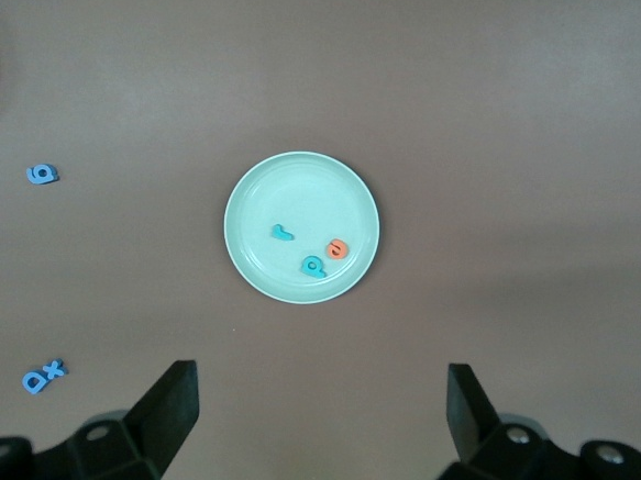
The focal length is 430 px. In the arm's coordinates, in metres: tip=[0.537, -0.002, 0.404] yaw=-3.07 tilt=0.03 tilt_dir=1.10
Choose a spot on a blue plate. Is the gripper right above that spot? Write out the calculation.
Blue plate: pixel (301, 215)
Where the gripper would land: (348, 220)
Error right in the picture ≈ -0.061 m
Error up in the picture ≈ 0.006 m
Picture right, in the arm's axes = (cos(yaw), sin(yaw)) = (cos(-3.07), sin(-3.07)) = (-0.997, -0.072)
Picture up, in the arm's axes = (-sin(yaw), cos(yaw)) = (0.072, -0.997)
Move = error right * picture right + error up * picture up = -0.061 * (-0.997, -0.072) + 0.006 * (0.072, -0.997) = (0.061, -0.002) m
Target = tip + move = (0.537, -0.002) + (0.061, -0.002) = (0.598, -0.004) m
Distance to move = sqrt(0.061^2 + (-0.002)^2) = 0.061 m
Lined up (within 0.02 m)? 0.061 >= 0.02, so no
